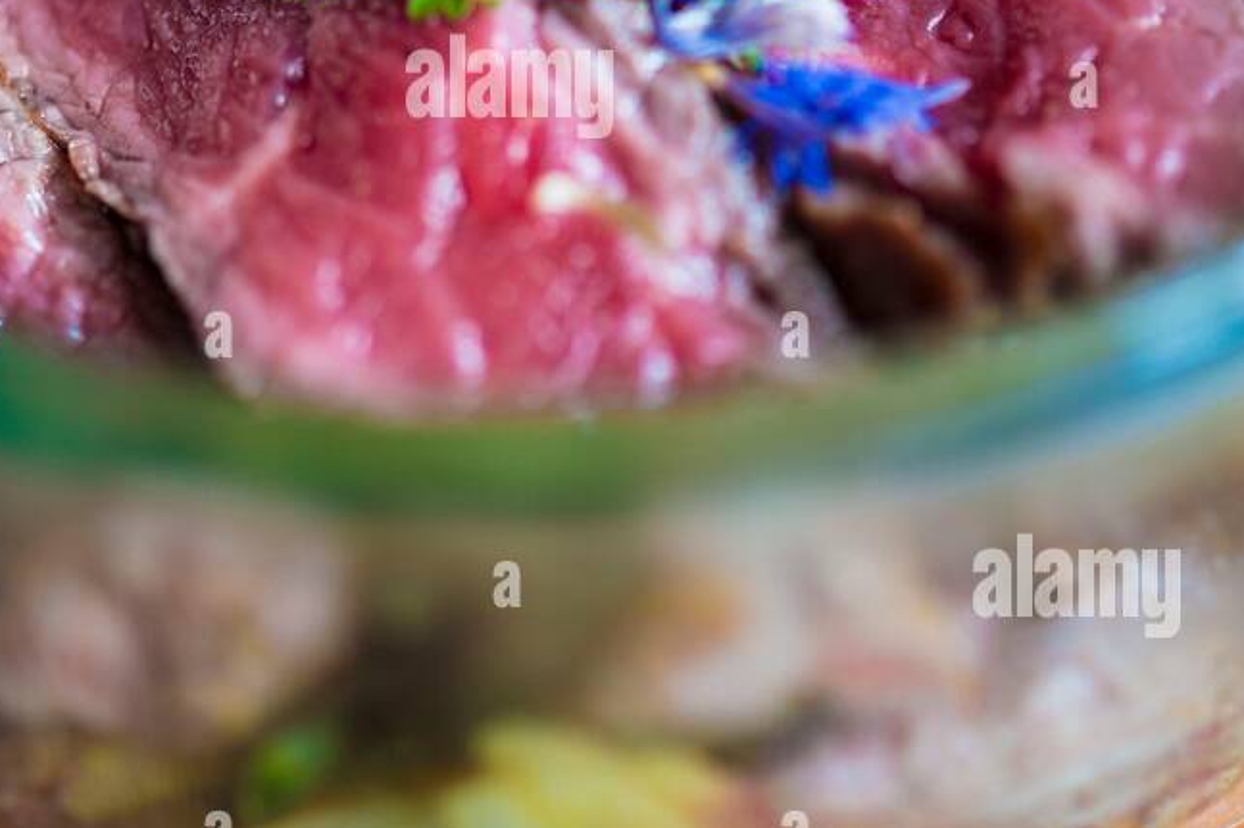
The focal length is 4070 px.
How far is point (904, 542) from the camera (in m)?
0.205
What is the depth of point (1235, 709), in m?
0.223
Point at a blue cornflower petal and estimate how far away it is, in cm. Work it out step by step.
Position in the image: (827, 114)
Edge pixels: (748, 121), (964, 93)
Size in pixels = sqrt((964 - 748)**2 + (121 - 93)**2) = 218 px
True size ~ 1.2 cm
Depth = focal length * true size / size in pixels = 4070 * 1.2 / 218 = 22.4 cm
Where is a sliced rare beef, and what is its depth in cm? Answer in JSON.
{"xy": [247, 60], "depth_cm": 24.0}
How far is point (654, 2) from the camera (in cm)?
23.2
